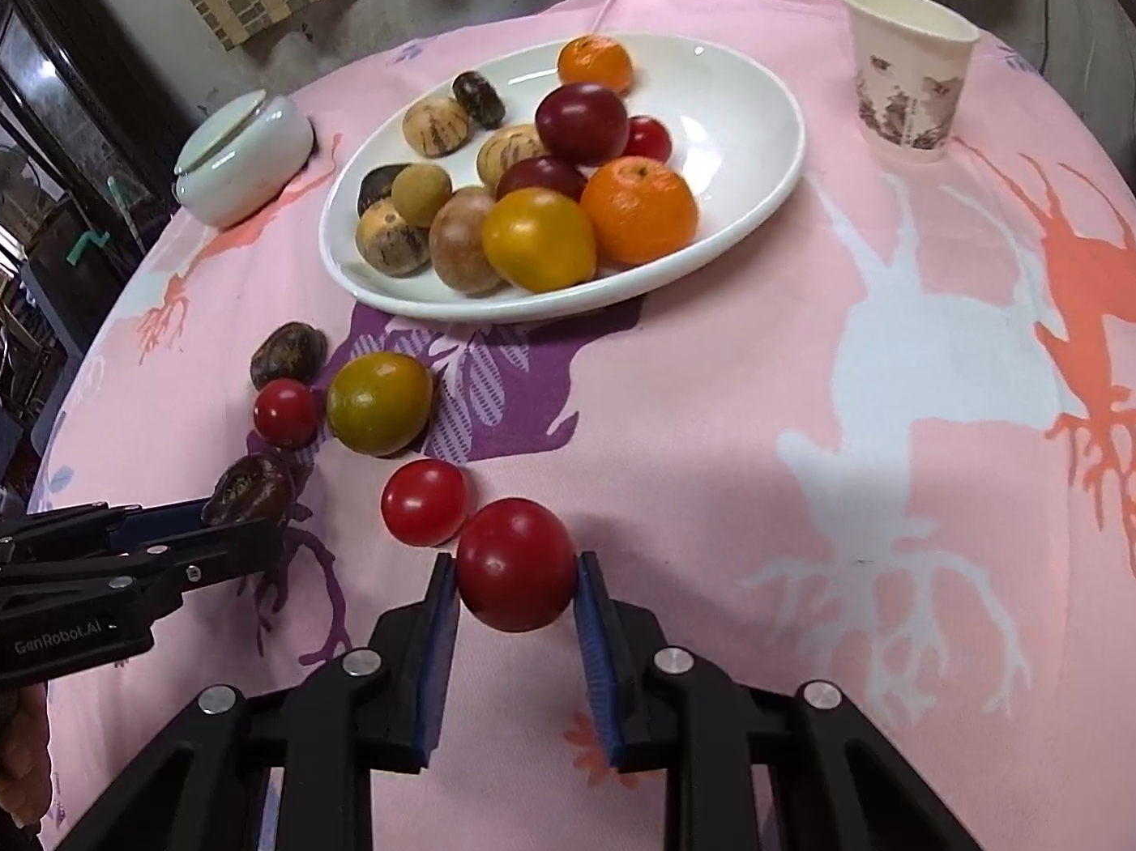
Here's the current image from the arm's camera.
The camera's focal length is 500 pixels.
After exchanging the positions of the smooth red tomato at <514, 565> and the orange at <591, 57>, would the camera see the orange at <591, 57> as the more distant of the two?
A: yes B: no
B: no
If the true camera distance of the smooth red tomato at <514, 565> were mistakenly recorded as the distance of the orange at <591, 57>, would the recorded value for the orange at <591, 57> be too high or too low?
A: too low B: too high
A: too low
